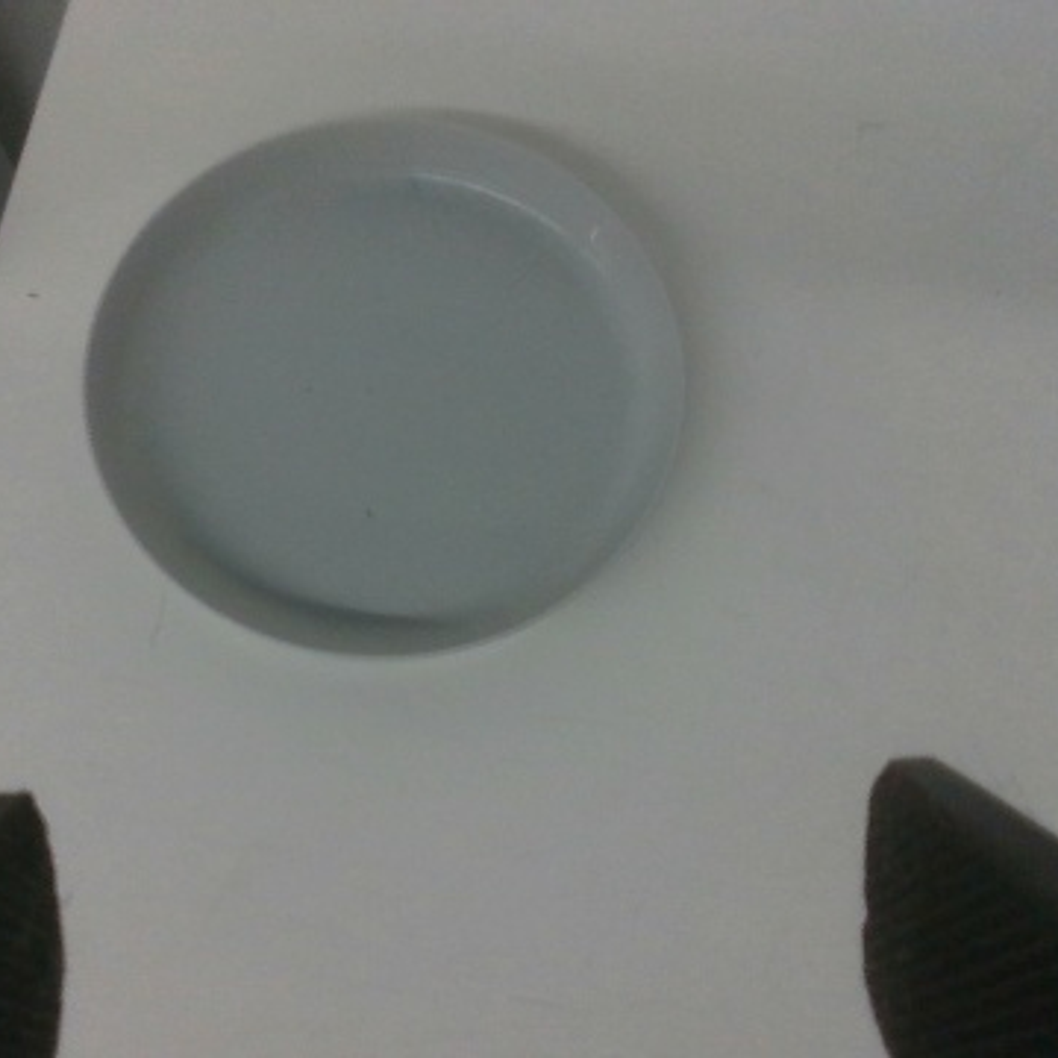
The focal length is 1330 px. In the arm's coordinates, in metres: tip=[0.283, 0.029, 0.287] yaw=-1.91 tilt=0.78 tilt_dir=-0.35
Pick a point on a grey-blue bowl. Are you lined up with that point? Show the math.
Grey-blue bowl: pixel (386, 383)
Spot straight below the gripper: (472, 1014)
Error right in the picture ≈ -0.018 m
Error up in the picture ≈ 0.188 m
Picture right, in the arm's axes = (cos(yaw), sin(yaw)) = (cos(-1.91), sin(-1.91)) = (-0.333, -0.943)
Picture up, in the arm's axes = (-sin(yaw), cos(yaw)) = (0.943, -0.333)
Move = error right × picture right + error up × picture up = -0.018 × (-0.333, -0.943) + 0.188 × (0.943, -0.333) = (0.183, -0.046) m
Target = tip + move = (0.283, 0.029) + (0.183, -0.046) = (0.466, -0.017) m
Length of the move = √(0.183² + (-0.046)²) = 0.189 m
Lined up (within 0.02 m)? 0.189 ≥ 0.02, so no
